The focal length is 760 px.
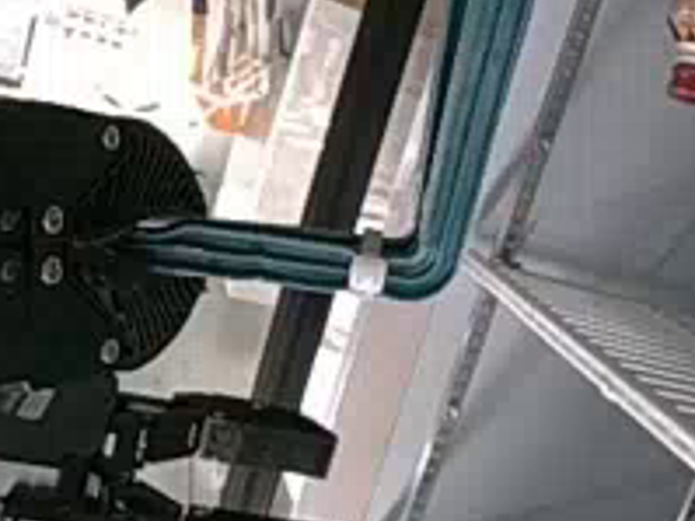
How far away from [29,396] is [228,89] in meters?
0.344

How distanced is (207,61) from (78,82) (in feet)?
0.336

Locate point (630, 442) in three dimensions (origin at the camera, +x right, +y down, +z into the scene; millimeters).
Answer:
(253, 163, 654)

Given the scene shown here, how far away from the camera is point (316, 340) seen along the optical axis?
58.6cm

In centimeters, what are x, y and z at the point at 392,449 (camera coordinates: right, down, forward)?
(3.9, 15.2, 61.5)

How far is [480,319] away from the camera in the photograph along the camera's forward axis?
23.07 inches

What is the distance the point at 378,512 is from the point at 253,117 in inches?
13.39

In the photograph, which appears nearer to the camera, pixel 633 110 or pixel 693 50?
pixel 693 50

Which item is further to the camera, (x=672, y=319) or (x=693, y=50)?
(x=672, y=319)

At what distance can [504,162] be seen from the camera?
1.898ft

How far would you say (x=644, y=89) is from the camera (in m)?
0.579

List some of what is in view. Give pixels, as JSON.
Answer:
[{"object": "teal handle", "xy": [284, 260]}]

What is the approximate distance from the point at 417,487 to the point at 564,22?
1.264 feet

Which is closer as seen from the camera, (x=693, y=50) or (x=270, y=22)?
(x=693, y=50)

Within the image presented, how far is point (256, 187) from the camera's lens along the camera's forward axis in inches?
25.62

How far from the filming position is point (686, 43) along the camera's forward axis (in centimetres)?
41.4

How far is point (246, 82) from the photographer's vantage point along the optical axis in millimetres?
629

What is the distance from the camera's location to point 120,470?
0.362m
